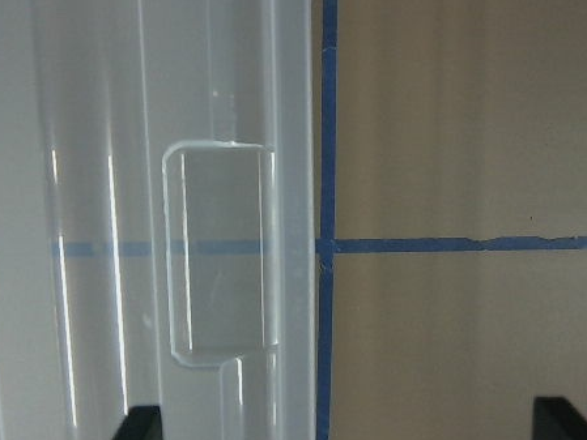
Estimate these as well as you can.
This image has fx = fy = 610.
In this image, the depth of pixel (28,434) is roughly 438 mm.
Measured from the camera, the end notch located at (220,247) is 424 mm away.
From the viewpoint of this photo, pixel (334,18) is 400 mm away.
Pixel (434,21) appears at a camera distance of 406 mm.
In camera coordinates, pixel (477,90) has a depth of 419 mm.
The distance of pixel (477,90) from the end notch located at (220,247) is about 210 mm.
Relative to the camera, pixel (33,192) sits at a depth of 404 mm.
